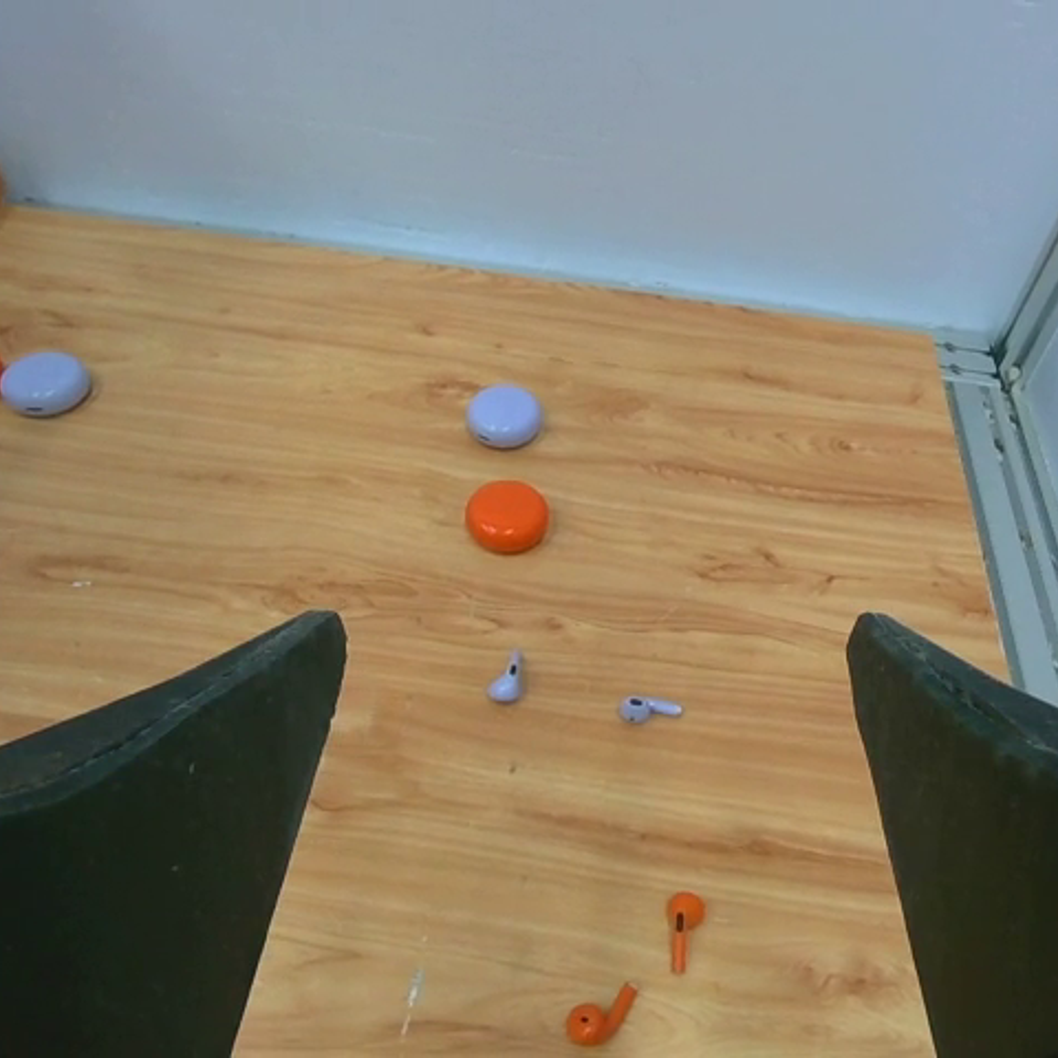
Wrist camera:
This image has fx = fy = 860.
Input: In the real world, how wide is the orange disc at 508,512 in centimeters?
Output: 4.8 centimeters
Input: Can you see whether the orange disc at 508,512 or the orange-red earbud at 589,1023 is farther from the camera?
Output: the orange disc
